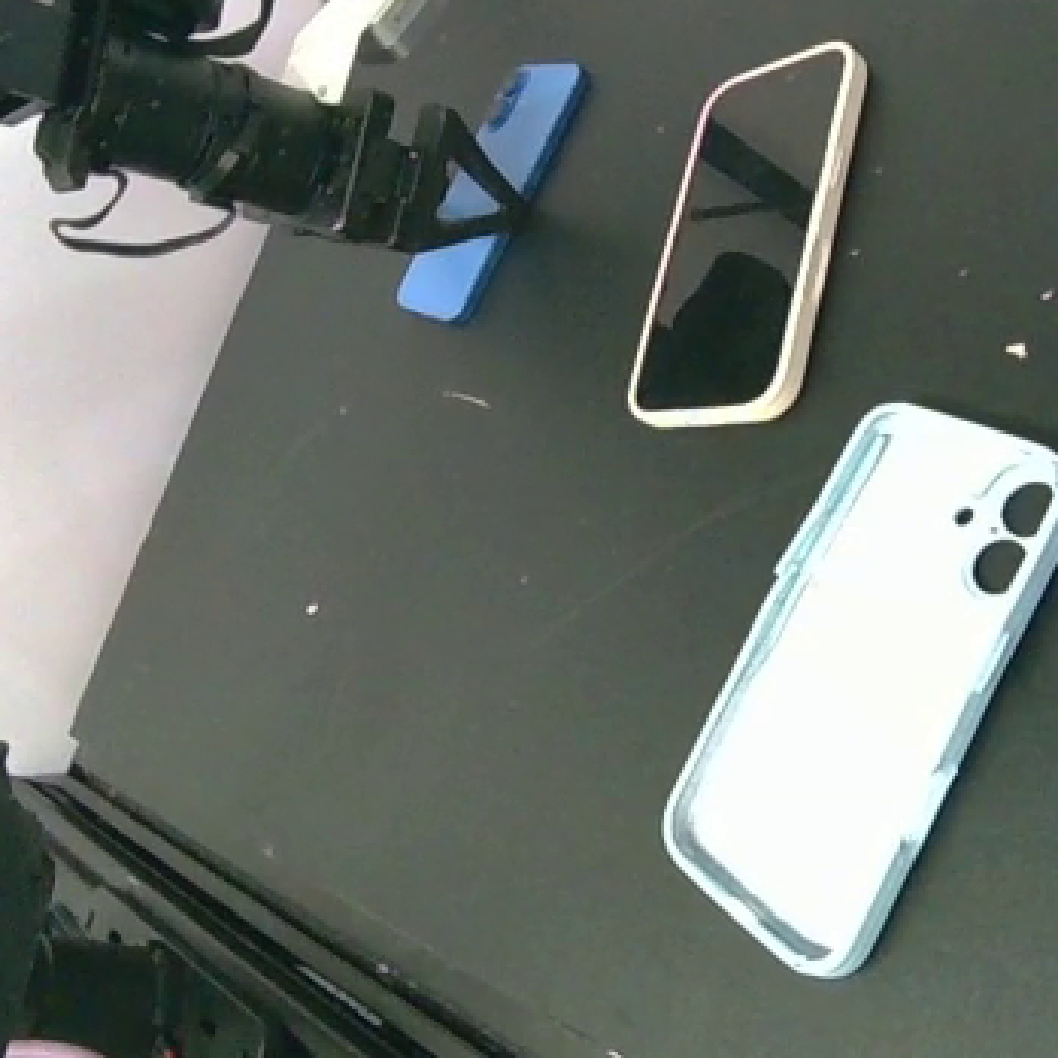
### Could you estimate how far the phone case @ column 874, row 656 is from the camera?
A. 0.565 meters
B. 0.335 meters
B

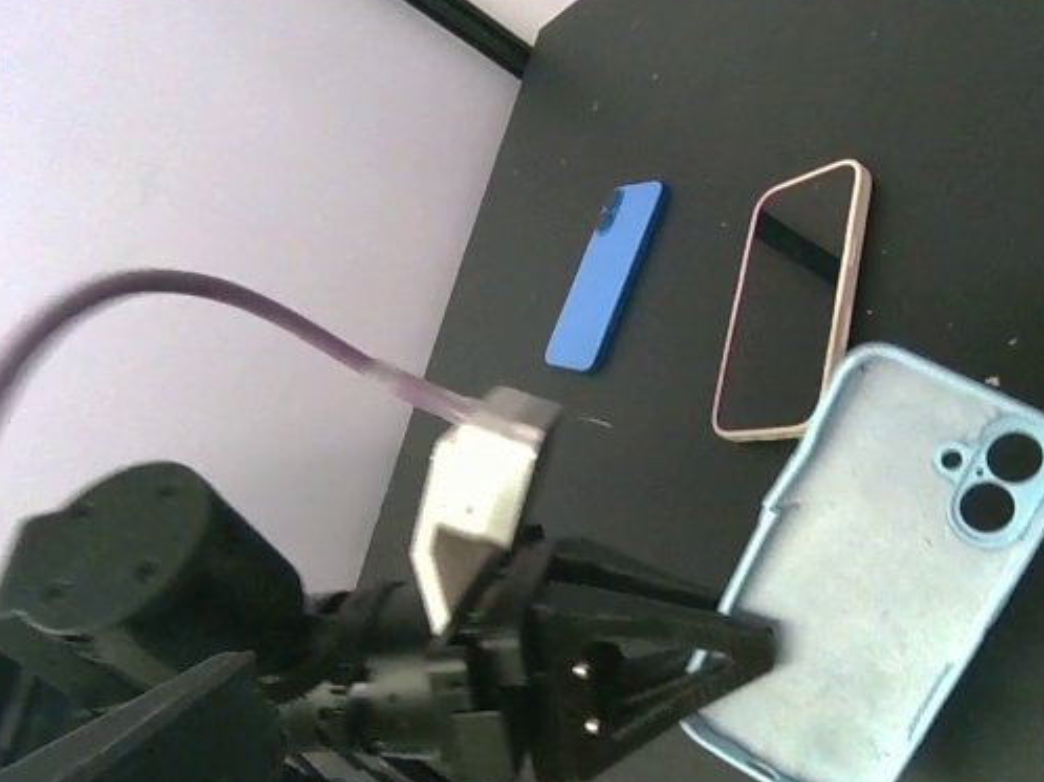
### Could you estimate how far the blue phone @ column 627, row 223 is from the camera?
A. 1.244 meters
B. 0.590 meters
B

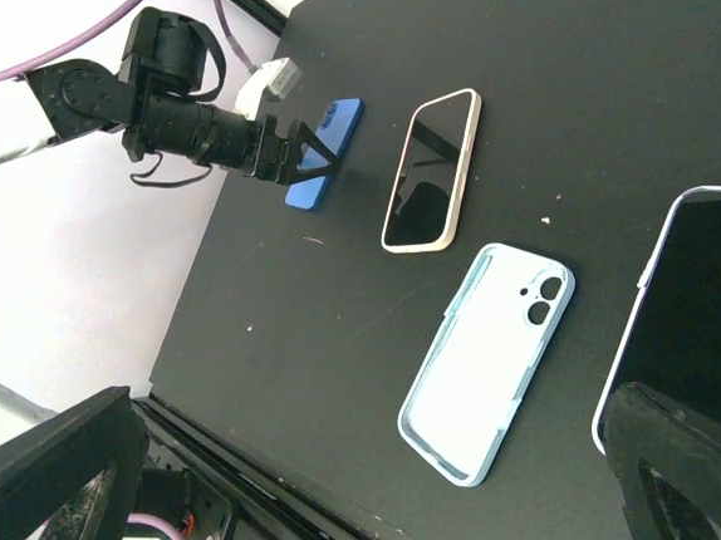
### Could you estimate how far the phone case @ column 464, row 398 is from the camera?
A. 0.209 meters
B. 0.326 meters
B

